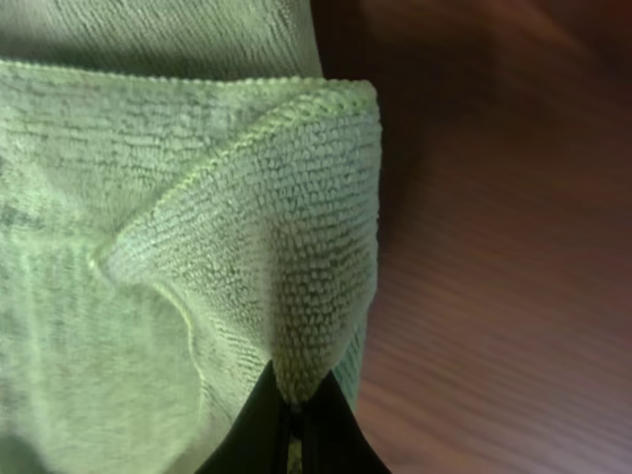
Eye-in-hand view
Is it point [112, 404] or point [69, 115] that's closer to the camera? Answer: Point [69, 115].
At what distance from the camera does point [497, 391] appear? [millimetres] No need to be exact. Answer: 195 mm.
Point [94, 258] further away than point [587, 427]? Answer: No.
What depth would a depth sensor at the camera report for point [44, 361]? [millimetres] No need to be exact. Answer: 183 mm.
